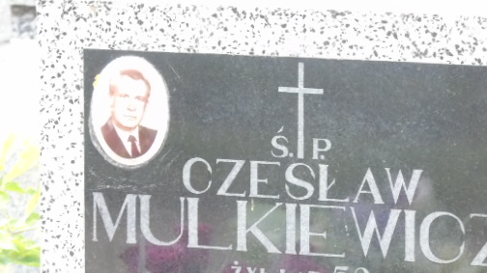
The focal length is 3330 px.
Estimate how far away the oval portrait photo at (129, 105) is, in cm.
361.4
